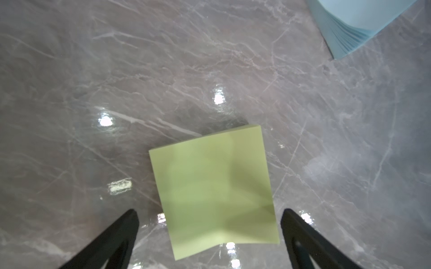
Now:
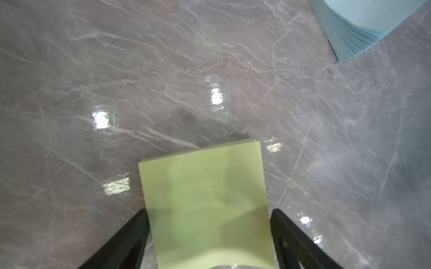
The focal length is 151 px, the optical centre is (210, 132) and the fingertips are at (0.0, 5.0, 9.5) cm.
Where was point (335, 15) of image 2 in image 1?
[329, 15]
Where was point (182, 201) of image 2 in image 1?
[189, 185]
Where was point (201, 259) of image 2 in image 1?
[208, 238]
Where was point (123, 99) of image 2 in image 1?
[137, 92]
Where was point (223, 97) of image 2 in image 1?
[226, 91]
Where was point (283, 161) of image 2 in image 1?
[281, 151]
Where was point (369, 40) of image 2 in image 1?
[361, 38]
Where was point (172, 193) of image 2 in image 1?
[180, 177]
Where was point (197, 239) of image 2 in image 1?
[204, 220]
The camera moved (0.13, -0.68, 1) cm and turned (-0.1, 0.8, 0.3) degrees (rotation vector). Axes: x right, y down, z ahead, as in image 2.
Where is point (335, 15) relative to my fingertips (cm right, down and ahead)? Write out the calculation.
Match in image 1: (329, 15)
Lens distortion: small, but non-square pixels can throw off triangulation
Depth ≈ 10.5 cm
Right of the camera ≈ 8.7 cm
Down from the camera ≈ -7.6 cm
Offset = (right, down, depth) - fingertips = (8.7, -7.6, 10.5) - (0.0, 5.0, 9.5) = (8.7, -12.6, 1.0) cm
Would the fingertips close on that exact spot? no
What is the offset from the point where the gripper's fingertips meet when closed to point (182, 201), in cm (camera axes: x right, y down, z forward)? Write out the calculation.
Match in image 1: (189, 185)
Lens distortion: small
Without the rotation = (189, 185) rotated by (0.1, -0.8, -0.3) degrees = (187, 185)
Shift in y = 185 - 201 = -16 px
Pixels from centre = 185 - 132 = 53 px
Depth = (focal length * move down - pixels from centre * move ahead) / shift = (151 * (-0.68) - 53 * 1) / (-16) = (-102.68 - 53) / (-16) = -155.68 / (-16) = 9.7 cm
Right of the camera ≈ -1.9 cm
Down from the camera ≈ 4.2 cm
Offset = (right, down, depth) - fingertips = (-1.9, 4.2, 9.7) - (0.0, 5.0, 9.5) = (-1.9, -0.8, 0.2) cm
Would the fingertips close on that exact spot? maybe
